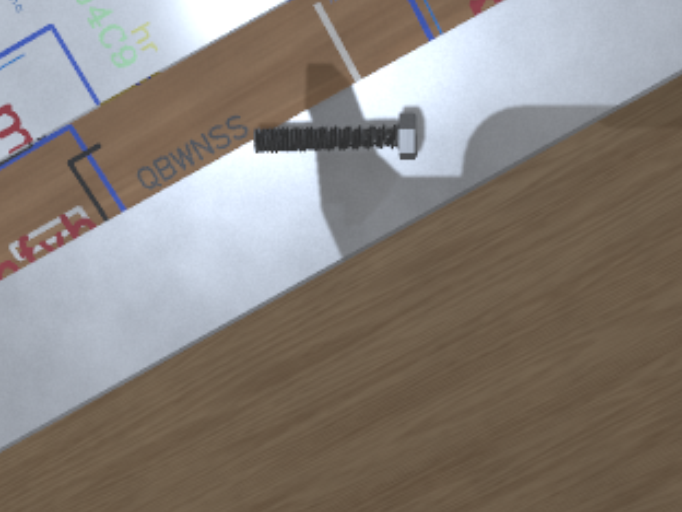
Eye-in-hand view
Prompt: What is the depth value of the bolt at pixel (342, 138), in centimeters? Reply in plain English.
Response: The camera is separated from the bolt at pixel (342, 138) by 34.0 centimeters.

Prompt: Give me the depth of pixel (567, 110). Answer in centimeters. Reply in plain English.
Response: Seen from the camera, pixel (567, 110) lies at a depth of 34.4 centimeters.

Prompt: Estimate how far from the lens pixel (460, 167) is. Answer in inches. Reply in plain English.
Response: Looking through the camera, pixel (460, 167) is about 13.9 inches away.

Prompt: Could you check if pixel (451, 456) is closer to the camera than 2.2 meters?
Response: yes

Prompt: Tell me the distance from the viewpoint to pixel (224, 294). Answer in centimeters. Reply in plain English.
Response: The distance between the lens and pixel (224, 294) is 37.0 centimeters.

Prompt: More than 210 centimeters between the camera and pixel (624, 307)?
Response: no

